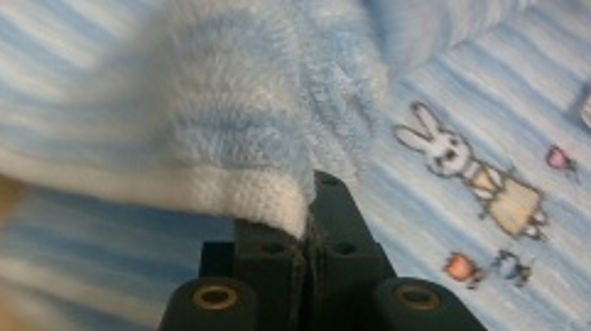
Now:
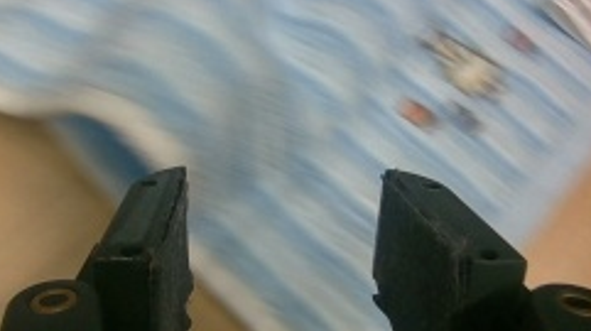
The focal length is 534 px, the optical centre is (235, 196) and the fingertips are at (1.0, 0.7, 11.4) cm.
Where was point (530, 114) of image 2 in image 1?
[580, 249]
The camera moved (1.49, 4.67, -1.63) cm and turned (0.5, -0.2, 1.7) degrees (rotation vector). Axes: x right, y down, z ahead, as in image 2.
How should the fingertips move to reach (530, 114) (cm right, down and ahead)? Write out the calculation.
Same point in image 1: (580, 249)
Lens distortion: small
Without the rotation = (580, 249) rotated by (-0.5, 0.2, -1.7) degrees = (584, 244)
Shift in y = 244 - 114 = 130 px
Pixels from centre = 244 - 196 = 48 px
Depth = (focal length × move down - pixels from centre × move ahead) / shift = (534 × 4.67 - 48 × (-1.63)) / 130 = (2493.78 - (-78.24)) / 130 = 2572.02 / 130 = 19.8 cm
Right of the camera = (x - centre x) × depth / focal length = (530 - 235) × 19.8 / 534 = 10.9 cm
Down from the camera = (y - centre y) × depth / focal length = (114 - 196) × 19.8 / 534 = -3.0 cm
Offset = (right, down, depth) - fingertips = (10.9, -3.0, 19.8) - (1.0, 0.7, 11.4) = (9.9, -3.7, 8.4) cm
Would closing now pinch that exact spot? no
